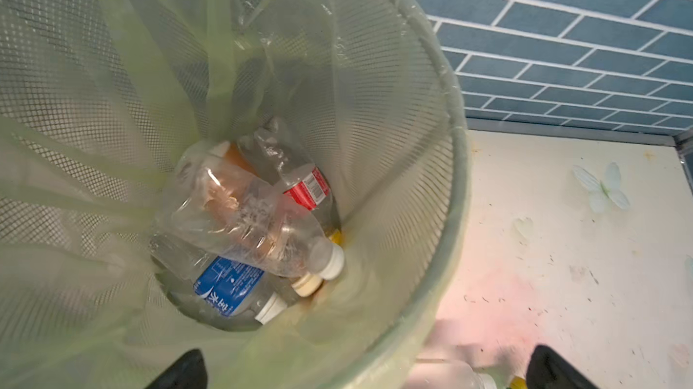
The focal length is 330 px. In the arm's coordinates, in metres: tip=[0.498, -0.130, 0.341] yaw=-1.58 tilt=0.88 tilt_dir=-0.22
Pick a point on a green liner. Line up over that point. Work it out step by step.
Green liner: at (223, 4)
Spot straight below the gripper: (289, 329)
Gap right in the image ~ -0.079 m
Gap up in the image ~ 0.206 m
Image right, in the arm's axes = (cos(yaw), sin(yaw)) = (cos(-1.58), sin(-1.58)) = (-0.009, -1.000)
Image up, in the arm's axes = (-sin(yaw), cos(yaw)) = (1.000, -0.009)
Move = gap right * image right + gap up * image up = -0.079 * (-0.009, -1.000) + 0.206 * (1.000, -0.009) = (0.207, 0.077) m
New position = tip + move = (0.498, -0.130) + (0.207, 0.077) = (0.705, -0.053) m
Distance to move = sqrt(0.207**2 + 0.077**2) = 0.221 m
Lined up before moving (within 0.02 m)? 0.221 >= 0.02, so no
